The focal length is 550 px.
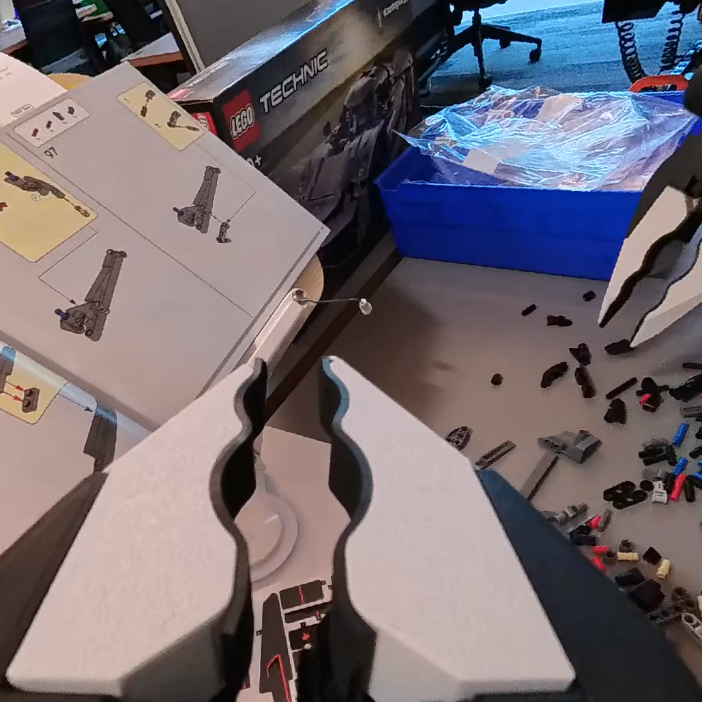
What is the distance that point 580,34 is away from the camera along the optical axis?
11.497 ft

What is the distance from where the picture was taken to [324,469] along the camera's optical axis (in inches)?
18.72

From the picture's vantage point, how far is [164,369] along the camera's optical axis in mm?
295

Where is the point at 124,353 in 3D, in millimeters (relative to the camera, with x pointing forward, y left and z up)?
(285, 123, -4)

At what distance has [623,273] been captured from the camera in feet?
1.449

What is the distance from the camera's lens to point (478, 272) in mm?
664

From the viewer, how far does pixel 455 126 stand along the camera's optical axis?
0.694 m

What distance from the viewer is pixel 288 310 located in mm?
358

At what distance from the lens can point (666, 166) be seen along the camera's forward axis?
426 mm

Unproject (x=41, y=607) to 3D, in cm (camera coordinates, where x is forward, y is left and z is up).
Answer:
(6.3, 4.0, -3.3)

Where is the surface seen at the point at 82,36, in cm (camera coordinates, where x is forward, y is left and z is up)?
(378.8, 180.8, 204.5)

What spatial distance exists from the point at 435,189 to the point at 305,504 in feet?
1.200

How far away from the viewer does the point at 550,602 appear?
0.071 m
